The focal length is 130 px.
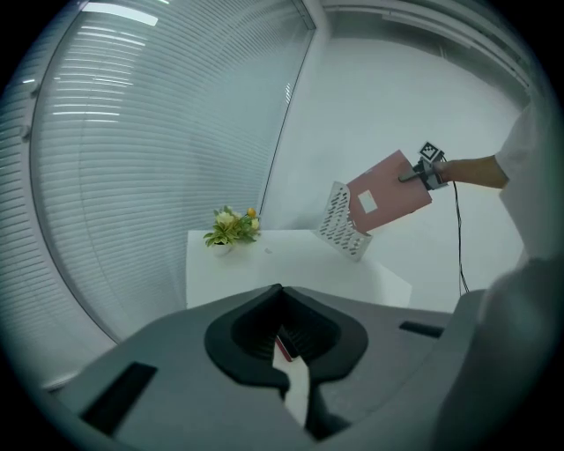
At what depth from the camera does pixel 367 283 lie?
1.376ft

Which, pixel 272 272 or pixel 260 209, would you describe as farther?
pixel 260 209

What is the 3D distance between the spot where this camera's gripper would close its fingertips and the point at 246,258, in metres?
0.310

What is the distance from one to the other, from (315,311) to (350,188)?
63.6 cm

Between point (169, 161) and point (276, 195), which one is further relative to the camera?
point (276, 195)

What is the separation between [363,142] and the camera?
0.675 m

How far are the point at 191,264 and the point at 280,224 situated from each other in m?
0.795

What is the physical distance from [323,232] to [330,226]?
51 mm

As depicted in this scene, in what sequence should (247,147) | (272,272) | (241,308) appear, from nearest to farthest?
(241,308) → (272,272) → (247,147)

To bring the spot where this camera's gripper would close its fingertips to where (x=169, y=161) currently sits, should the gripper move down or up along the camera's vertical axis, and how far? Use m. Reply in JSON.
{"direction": "up", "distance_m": 0.289}

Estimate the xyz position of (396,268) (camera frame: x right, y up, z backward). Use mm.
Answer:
(720, -288, -670)

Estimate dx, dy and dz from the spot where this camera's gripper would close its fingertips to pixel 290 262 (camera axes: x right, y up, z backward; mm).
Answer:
(18, -79, -328)

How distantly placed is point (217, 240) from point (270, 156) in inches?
28.26

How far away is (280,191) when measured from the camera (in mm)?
1015

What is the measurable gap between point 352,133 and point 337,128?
102 millimetres

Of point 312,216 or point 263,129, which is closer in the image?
point 263,129

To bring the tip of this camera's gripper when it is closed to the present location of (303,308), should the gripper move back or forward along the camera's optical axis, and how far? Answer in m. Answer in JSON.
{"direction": "back", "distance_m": 0.034}

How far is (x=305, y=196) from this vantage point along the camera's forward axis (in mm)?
923

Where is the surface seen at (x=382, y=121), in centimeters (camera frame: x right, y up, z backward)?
(61.8, 62.9, -59.0)

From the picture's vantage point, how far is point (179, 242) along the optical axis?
1.781 ft

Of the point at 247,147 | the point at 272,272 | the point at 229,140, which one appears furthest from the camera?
the point at 247,147

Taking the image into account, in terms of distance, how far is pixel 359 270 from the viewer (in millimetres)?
488

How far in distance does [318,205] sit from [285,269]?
1.990 feet

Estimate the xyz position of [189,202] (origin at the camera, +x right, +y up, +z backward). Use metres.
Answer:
(-0.421, 0.094, -0.524)

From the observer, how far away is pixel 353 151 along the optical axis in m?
0.716

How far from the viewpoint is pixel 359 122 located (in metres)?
0.659

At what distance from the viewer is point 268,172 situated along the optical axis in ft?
2.877
